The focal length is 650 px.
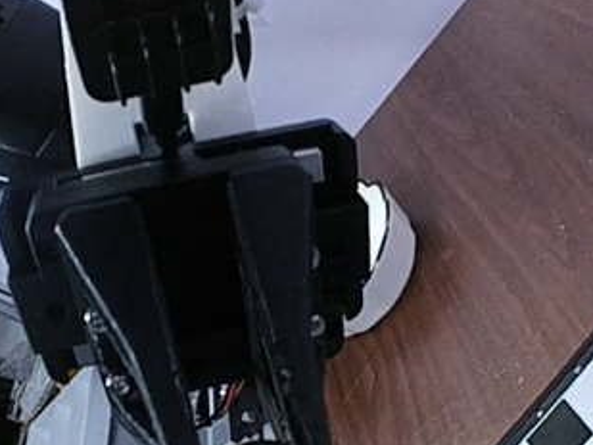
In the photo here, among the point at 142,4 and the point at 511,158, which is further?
the point at 511,158

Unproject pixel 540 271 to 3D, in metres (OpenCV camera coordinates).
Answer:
(0.159, 0.030, 0.405)

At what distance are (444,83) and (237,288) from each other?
19.21 inches

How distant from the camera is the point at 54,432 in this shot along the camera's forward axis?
992mm

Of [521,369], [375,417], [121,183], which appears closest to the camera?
[121,183]

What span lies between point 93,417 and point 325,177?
32.99 inches

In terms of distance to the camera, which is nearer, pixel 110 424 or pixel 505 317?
pixel 505 317

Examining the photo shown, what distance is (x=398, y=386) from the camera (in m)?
0.465

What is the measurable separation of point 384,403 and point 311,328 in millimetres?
359

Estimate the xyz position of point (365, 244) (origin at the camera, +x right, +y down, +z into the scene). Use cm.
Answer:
(2.1, 0.7, 19.7)

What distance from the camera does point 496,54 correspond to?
0.560m

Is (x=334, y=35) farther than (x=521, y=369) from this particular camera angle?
Yes

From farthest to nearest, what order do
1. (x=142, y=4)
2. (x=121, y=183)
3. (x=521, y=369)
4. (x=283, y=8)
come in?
(x=283, y=8)
(x=521, y=369)
(x=121, y=183)
(x=142, y=4)

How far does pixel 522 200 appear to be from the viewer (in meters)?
0.450

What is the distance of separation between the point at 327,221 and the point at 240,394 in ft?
1.535

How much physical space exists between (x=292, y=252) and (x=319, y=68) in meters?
0.588

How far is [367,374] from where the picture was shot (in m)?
0.502

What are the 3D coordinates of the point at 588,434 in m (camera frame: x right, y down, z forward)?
(0.151, 0.105, 0.300)

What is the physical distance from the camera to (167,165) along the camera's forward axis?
16.5 cm

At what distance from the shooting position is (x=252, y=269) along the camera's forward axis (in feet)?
0.455

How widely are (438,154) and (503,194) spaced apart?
108 mm

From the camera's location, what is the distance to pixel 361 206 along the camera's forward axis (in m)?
0.192

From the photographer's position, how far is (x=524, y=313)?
0.399 m
